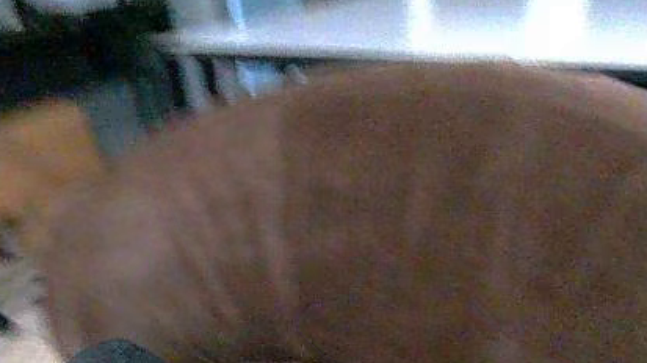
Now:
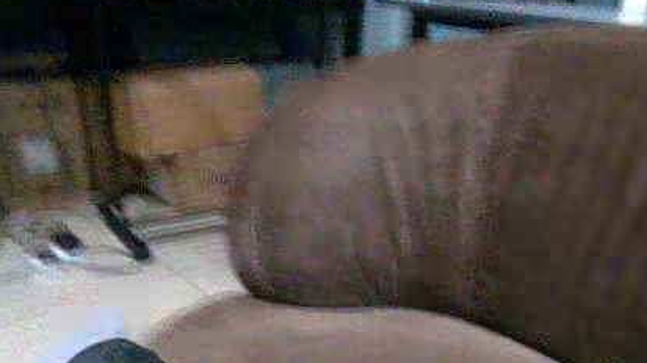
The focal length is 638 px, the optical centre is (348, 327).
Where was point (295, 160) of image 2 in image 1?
[95, 267]
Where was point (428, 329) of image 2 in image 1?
out of view
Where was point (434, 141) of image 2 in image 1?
[227, 212]
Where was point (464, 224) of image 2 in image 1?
[277, 284]
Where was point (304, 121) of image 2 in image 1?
[94, 226]
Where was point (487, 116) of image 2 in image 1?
[270, 179]
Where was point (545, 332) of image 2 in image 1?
out of view
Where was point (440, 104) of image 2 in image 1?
[224, 176]
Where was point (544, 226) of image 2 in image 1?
[346, 275]
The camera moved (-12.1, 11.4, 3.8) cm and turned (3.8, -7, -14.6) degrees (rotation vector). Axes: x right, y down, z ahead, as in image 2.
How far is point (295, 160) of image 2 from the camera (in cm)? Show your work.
Match in image 1: (95, 267)
Lens distortion: small
Without the rotation = (95, 267) rotated by (-3.8, 7, 14.6) degrees = (199, 261)
Parallax in y = 261 - 160 = 101 px
Pixels from centre = 261 - 327 = -66 px
Depth = (focal length × move down - pixels from centre × move ahead) / parallax = (638 × 11.4 - (-66) × 3.8) / 101 = (7273.2 - (-250.8)) / 101 = 7524 / 101 = 74.5 cm
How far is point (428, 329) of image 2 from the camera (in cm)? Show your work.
Match in image 1: out of view, so can't triangulate
Depth ≈ 75.7 cm
